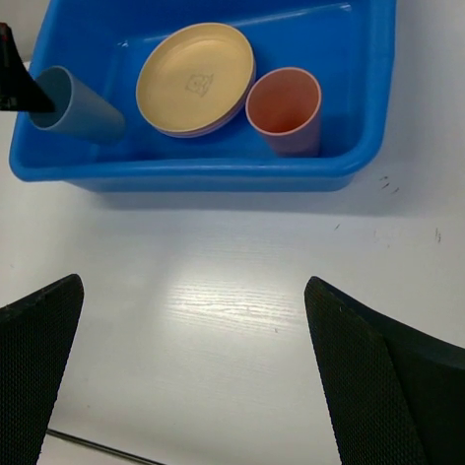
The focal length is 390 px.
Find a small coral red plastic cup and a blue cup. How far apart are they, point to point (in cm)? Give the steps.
Small coral red plastic cup: pixel (283, 107), depth ~ 49.4 cm
Blue cup: pixel (84, 115), depth ~ 54.0 cm
Gap across the image ~ 27.0 cm
Depth gap = 54.0 - 49.4 = 4.6 cm
Total distance = sqrt(gap across the image**2 + depth gap**2) = sqrt(27.0**2 + 4.6**2) = 27.4 cm
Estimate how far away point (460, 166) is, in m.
0.477
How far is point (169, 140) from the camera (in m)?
0.644
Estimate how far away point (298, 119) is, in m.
0.511
